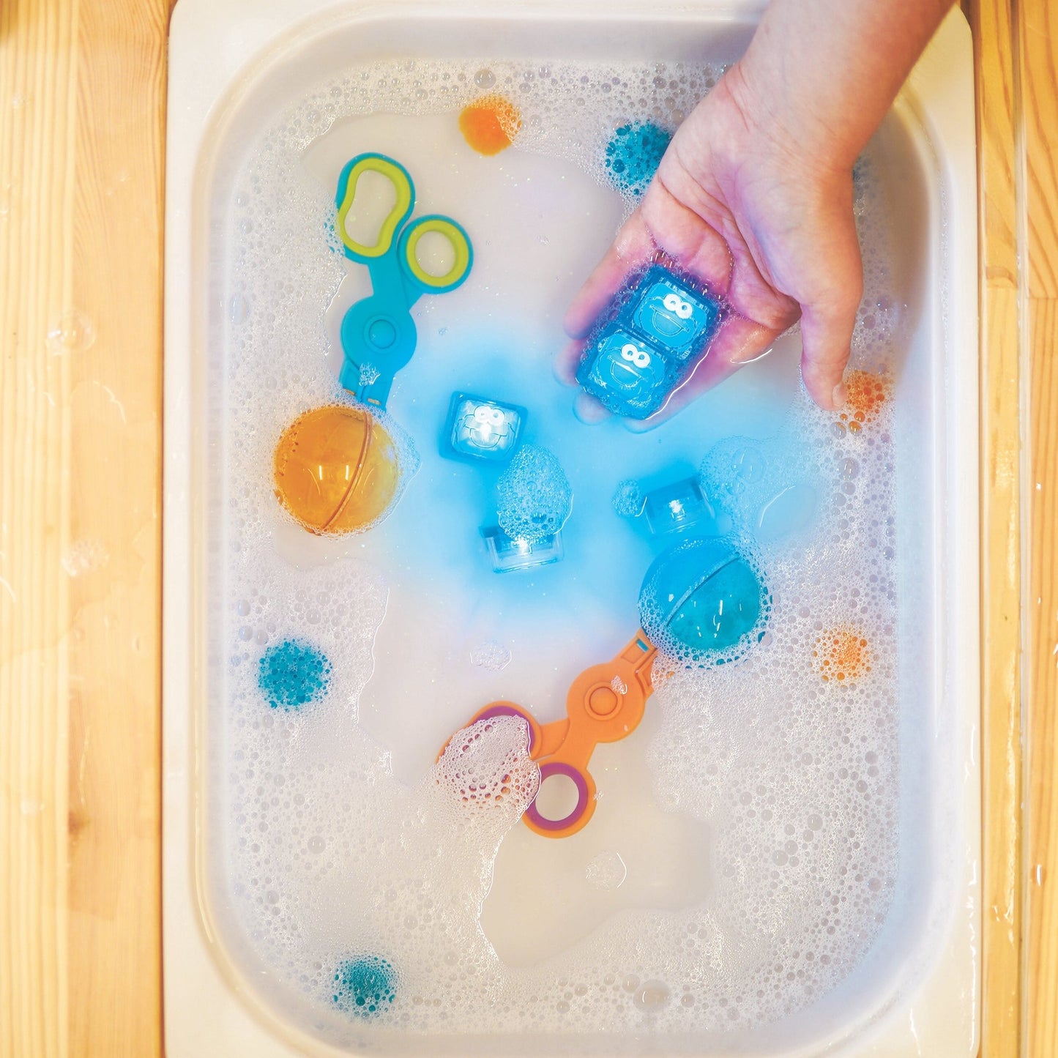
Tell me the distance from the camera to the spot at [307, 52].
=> 460 mm
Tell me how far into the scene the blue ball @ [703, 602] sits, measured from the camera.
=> 466 mm
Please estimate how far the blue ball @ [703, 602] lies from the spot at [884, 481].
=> 89 mm
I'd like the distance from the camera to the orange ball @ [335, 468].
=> 465 mm
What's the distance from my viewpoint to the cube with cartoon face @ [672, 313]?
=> 455 mm
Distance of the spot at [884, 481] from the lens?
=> 489 mm
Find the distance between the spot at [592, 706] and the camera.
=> 485 mm
